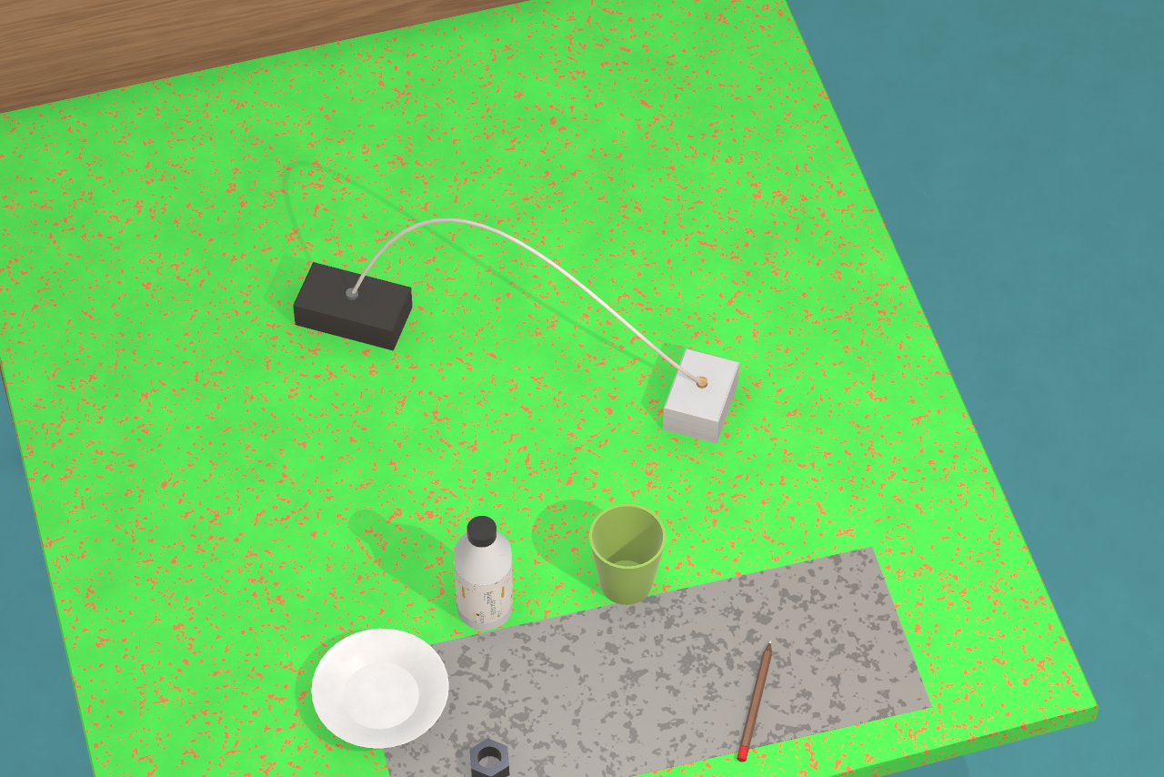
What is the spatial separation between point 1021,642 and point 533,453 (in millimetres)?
565

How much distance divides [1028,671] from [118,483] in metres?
0.993

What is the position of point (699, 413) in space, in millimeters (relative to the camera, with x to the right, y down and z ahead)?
(127, 27, 3352)

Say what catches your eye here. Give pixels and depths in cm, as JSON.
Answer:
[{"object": "cup", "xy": [627, 551], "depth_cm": 328.2}, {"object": "nut", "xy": [486, 751], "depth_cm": 315.1}]

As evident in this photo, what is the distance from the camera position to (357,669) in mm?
3214

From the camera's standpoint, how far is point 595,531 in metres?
3.222

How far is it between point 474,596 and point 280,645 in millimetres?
215

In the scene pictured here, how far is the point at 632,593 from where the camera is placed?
3241 millimetres

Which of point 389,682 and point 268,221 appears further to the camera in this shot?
point 268,221

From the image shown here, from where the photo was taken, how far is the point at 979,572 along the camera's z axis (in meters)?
3.291

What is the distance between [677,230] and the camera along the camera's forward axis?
355.4cm

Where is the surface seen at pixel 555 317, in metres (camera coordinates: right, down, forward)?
(-0.030, -0.080, 3.482)

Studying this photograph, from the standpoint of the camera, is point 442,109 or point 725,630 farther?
point 442,109

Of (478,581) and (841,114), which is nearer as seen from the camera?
(478,581)

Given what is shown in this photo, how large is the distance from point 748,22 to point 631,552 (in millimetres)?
780

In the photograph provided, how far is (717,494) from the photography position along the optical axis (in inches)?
131.75

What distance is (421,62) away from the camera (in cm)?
369.9

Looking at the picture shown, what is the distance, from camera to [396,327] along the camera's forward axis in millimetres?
3436
